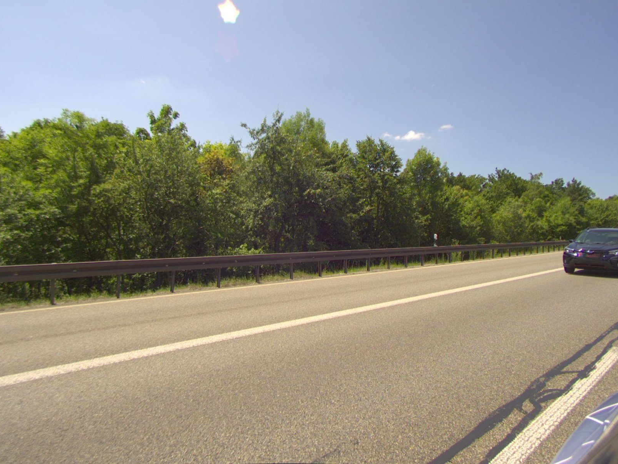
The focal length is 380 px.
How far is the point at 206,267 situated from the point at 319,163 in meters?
14.5

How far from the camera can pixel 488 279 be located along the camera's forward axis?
12.3 meters

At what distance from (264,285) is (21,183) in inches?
474

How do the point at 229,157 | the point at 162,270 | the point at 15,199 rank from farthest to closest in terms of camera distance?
the point at 229,157
the point at 15,199
the point at 162,270

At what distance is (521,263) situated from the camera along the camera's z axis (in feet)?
59.1

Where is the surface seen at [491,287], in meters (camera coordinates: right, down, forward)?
(4.85, 1.42, 10.45)

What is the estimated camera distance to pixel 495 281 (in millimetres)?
11595

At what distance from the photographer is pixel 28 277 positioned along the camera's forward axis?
7224 millimetres

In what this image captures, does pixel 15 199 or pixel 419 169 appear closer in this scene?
pixel 15 199

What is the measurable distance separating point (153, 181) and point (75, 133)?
401cm

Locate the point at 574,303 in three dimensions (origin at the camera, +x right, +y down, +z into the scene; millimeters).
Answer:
(5523, 1437, 8304)

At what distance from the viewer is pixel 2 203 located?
13.9 metres

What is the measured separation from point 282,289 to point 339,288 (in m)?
1.45

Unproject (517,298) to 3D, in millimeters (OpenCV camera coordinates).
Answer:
(4669, 1431, 8850)

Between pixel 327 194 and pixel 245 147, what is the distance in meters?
5.15

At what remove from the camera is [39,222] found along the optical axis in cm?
1496

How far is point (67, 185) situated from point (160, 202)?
3624 mm

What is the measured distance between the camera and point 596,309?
778 centimetres

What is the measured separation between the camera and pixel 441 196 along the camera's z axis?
33927 mm

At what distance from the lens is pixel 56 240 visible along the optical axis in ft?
50.3

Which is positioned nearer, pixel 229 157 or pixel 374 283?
pixel 374 283

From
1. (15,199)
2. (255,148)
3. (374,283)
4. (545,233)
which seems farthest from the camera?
(545,233)

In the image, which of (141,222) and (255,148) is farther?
(255,148)
